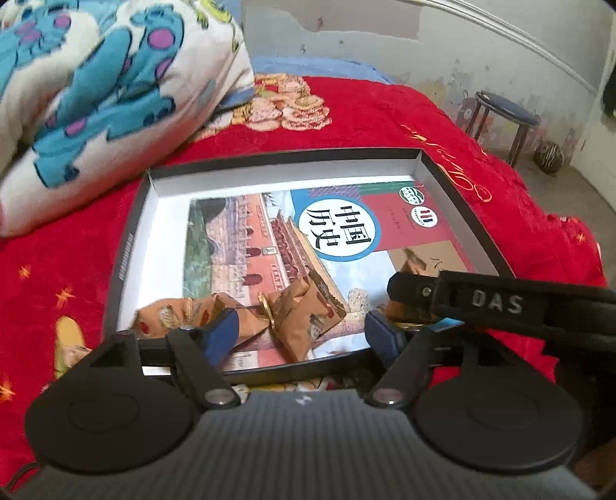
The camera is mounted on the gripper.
cartoon-print quilt in frame ... yes
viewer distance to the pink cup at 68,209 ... not found
distance from camera to point 429,93 ... 1.119 m
dist the red bedspread at 366,115 to point 201,261 ... 0.374 m
depth reading for point 442,349 ... 0.085 m
stool visible ... yes
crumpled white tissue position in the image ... not in this picture
sensor-to-shallow black box at 127,246 distance ... 0.213 m
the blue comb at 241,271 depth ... not in view
